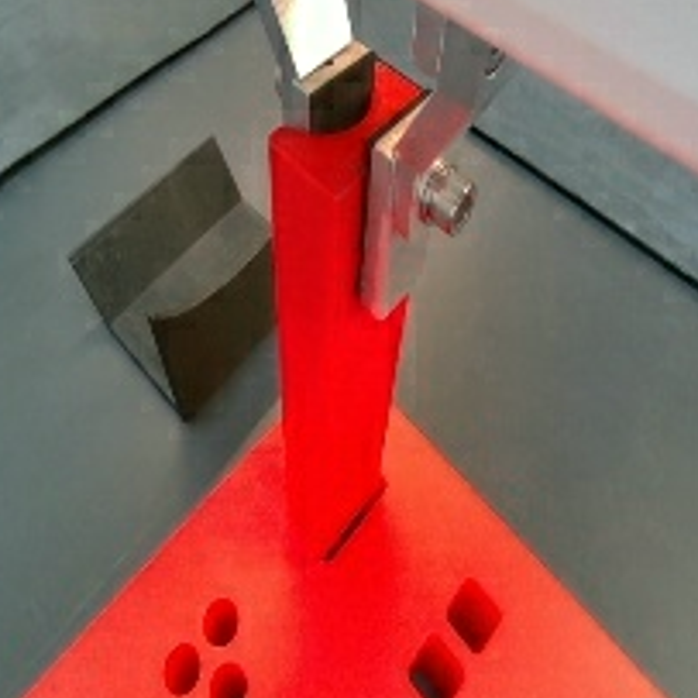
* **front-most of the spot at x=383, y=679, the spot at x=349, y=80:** spot at x=349, y=80
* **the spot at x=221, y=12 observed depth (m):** 0.50
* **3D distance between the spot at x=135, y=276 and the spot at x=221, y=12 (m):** 0.25
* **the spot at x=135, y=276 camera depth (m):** 0.35
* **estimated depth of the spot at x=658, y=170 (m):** 0.38
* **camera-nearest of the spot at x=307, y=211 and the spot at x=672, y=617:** spot at x=307, y=211
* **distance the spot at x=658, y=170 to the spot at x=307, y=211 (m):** 0.34
